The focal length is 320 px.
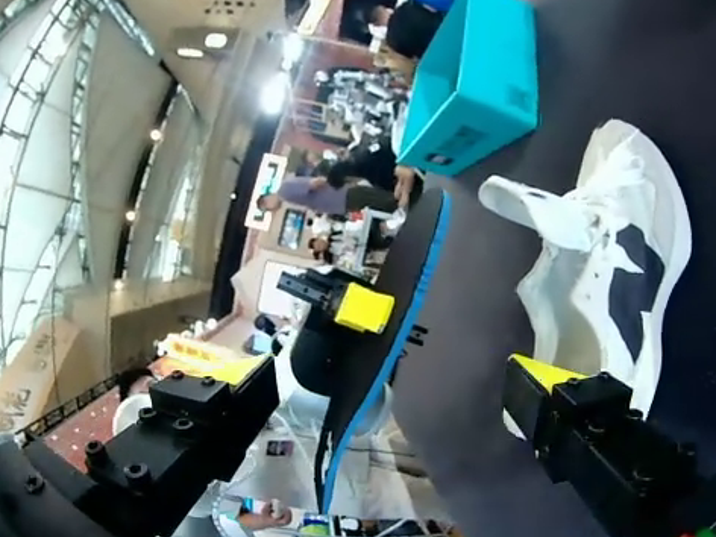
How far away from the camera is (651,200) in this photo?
6.22 inches

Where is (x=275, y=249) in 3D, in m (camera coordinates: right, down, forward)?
(-1.663, -0.362, 6.267)

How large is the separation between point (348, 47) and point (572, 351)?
598.1cm

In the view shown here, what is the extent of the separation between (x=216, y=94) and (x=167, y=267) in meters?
3.617

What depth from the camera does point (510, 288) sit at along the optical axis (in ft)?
1.379

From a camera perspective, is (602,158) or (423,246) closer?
(423,246)

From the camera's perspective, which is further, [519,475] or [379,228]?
[379,228]

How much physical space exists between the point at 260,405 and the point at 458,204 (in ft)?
2.138

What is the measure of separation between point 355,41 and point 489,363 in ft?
18.907

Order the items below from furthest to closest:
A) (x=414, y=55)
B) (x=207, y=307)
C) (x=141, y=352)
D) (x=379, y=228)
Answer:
(x=207, y=307) > (x=141, y=352) > (x=379, y=228) > (x=414, y=55)

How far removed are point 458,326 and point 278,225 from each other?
19.782 feet

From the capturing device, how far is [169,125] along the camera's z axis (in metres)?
4.873

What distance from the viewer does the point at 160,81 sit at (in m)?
4.402

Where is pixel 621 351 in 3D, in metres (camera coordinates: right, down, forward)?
(0.171, 0.060, 0.153)

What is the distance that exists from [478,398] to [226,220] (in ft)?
22.134

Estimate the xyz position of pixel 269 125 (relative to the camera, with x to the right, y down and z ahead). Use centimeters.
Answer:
(-184.3, -282.3, 579.2)

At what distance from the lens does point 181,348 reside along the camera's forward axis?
473.7 cm

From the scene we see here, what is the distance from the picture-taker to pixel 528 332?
0.360m

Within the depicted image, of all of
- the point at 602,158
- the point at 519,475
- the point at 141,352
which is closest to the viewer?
the point at 602,158

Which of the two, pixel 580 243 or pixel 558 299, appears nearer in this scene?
pixel 580 243

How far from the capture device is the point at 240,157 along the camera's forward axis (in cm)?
604.9

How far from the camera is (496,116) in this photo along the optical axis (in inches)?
15.94

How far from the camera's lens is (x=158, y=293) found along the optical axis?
18.589ft
